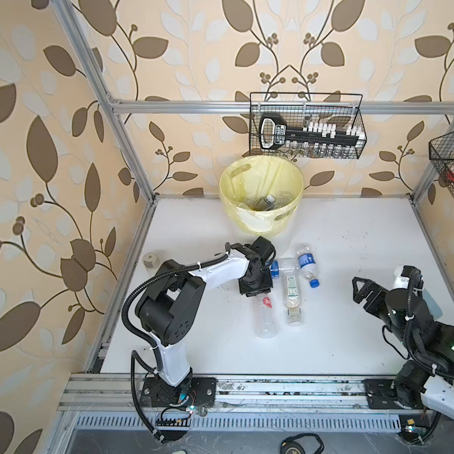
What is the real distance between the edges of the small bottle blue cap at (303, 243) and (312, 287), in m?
0.161
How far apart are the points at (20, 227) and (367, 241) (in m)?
1.055
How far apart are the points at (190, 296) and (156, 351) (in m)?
0.156
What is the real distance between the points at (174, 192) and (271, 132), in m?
0.601
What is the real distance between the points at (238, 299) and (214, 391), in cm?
26.9
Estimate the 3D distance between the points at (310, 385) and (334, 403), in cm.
7.3
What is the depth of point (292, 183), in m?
0.942
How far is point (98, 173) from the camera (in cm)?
90.8
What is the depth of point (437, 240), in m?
1.130
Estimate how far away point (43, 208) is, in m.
0.685
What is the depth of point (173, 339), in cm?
49.1
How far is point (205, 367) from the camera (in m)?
0.858
